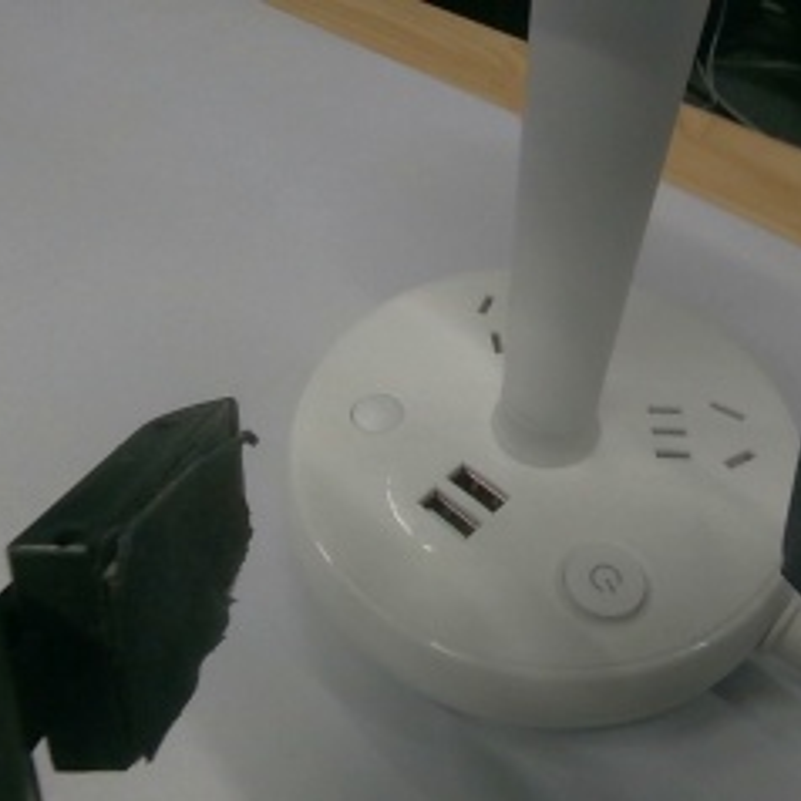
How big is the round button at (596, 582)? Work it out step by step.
Actual size ≈ 1.6 cm
Edge pixels: (563, 582), (644, 582)
Apparent size = 644 − 563 = 81 px
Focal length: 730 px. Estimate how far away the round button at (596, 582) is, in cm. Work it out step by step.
Depth = focal length × actual size ÷ apparent size = 730 × 1.6 ÷ 81 = 14.4 cm
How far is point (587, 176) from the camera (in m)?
0.110
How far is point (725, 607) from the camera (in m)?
0.138
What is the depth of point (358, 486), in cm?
15.6
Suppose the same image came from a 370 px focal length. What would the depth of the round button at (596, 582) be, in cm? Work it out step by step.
Depth = focal length × actual size ÷ apparent size = 370 × 1.6 ÷ 81 = 7.3 cm
